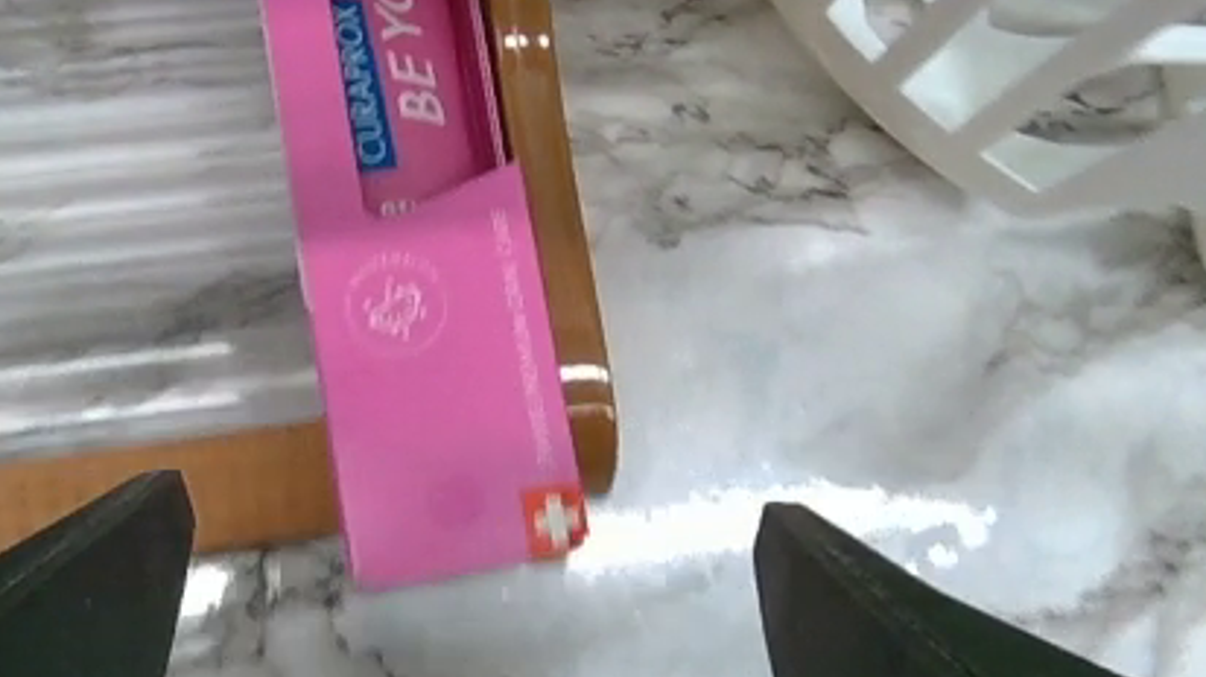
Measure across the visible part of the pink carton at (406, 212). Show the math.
Real span ≈ 3.6 cm
Endpoints: (299, 231), (524, 193)
Span in the image = √((524 - 299)² + (231 - 193)²) = 228 px
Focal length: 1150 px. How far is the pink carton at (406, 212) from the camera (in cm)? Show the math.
Depth = focal length · real span / span in the image = 1150 · 3.6 / 228 = 18.2 cm
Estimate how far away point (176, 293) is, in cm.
22.6
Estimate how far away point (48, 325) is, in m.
0.222
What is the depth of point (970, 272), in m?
0.252
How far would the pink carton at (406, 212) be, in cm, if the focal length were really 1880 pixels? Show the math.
Depth = focal length · real span / span in the image = 1880 · 3.6 / 228 = 29.7 cm
